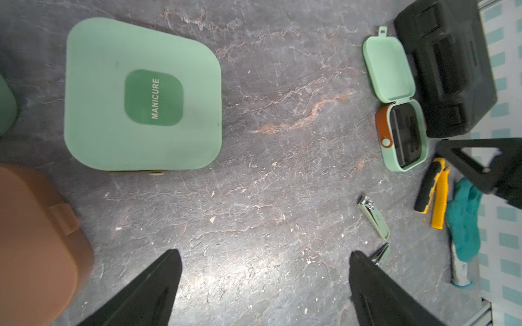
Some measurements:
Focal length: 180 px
The off-center distance of the mint green case near (144, 76) from the gripper centerline is 93 millimeters to the left.
The brown case near (46, 251) is positioned to the gripper's left.
